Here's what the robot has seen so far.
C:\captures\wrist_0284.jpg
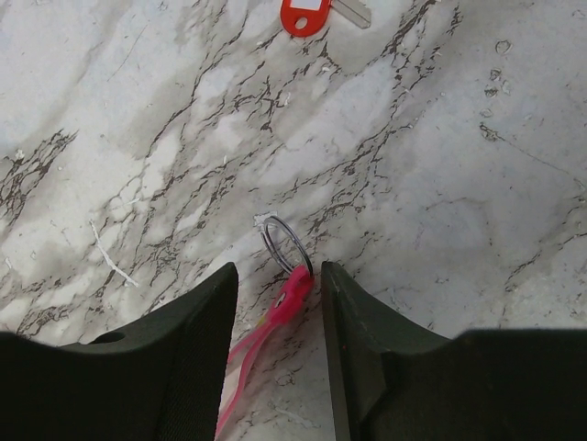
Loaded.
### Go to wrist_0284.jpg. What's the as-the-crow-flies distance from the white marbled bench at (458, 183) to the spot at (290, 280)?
Around 80 millimeters

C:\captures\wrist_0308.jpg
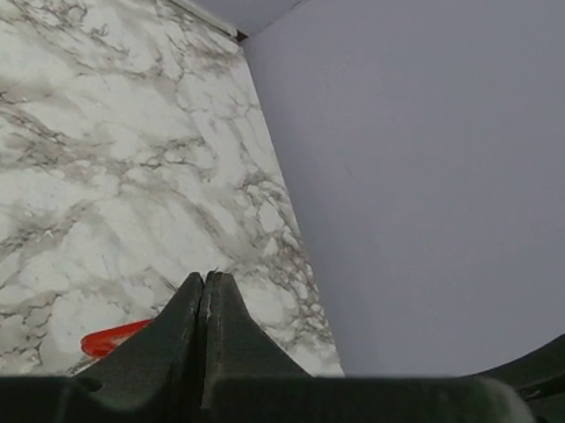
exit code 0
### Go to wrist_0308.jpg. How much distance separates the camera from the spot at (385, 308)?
Around 703 millimeters

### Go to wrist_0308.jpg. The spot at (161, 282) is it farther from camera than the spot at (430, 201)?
No

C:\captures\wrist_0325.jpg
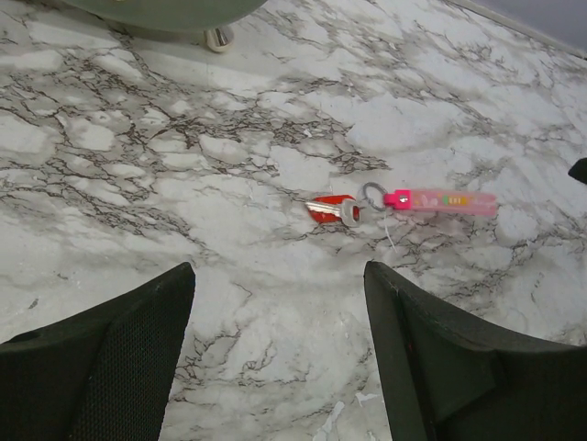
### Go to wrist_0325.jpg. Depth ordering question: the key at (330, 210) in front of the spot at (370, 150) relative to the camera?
Yes

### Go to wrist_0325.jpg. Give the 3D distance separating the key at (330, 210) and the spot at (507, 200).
Around 242 millimeters

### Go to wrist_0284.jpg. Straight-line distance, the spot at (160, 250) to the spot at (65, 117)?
Around 93 millimeters

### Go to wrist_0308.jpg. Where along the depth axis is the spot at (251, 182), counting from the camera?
Around 648 millimeters

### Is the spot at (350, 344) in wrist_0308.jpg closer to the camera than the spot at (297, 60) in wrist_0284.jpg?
No

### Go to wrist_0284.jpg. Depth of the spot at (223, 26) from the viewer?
Around 174 millimeters

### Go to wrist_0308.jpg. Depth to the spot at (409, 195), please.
Around 701 millimeters

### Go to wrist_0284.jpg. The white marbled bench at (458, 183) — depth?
Around 145 millimeters

